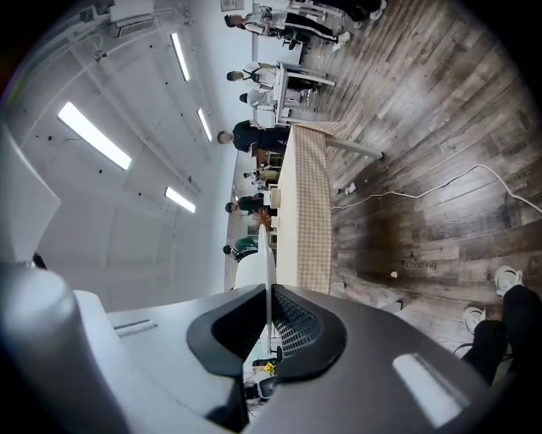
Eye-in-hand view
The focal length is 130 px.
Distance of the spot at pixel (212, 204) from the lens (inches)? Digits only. 175.0
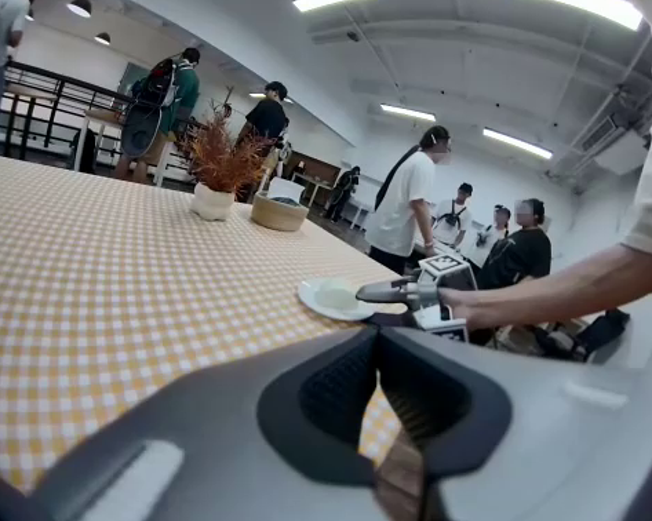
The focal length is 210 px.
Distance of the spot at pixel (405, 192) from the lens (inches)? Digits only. 47.4
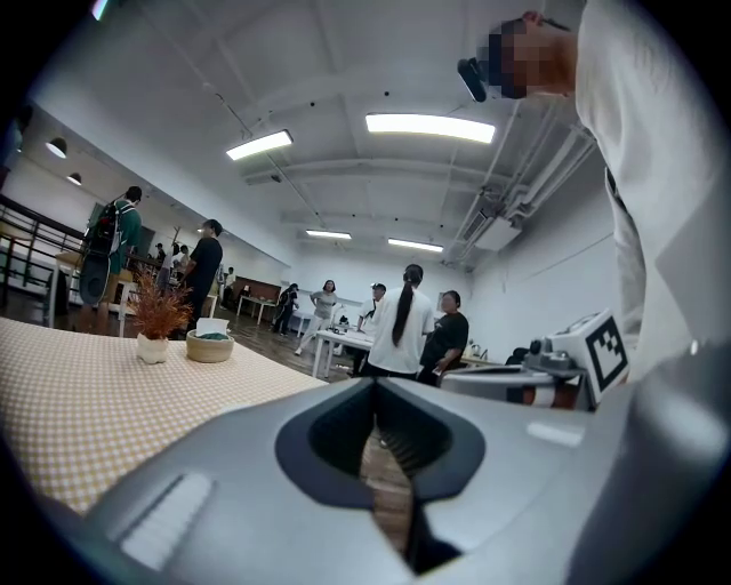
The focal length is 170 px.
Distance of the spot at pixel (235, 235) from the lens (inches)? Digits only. 129.5
